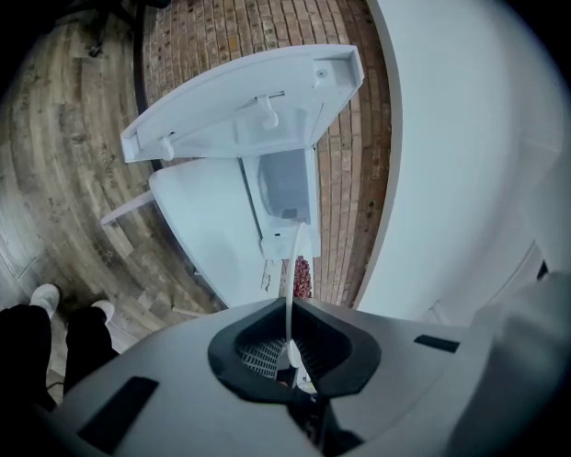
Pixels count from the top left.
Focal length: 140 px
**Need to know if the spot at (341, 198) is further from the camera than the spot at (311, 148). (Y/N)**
Y

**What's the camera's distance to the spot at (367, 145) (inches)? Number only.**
23.5

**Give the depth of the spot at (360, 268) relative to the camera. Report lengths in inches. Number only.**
41.4

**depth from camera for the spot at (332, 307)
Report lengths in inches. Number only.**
3.2

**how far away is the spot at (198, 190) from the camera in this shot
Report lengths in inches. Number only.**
9.7

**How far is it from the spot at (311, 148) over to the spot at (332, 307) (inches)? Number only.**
17.0

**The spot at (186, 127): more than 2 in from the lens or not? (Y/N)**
Y

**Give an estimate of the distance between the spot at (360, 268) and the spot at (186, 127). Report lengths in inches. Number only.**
50.0

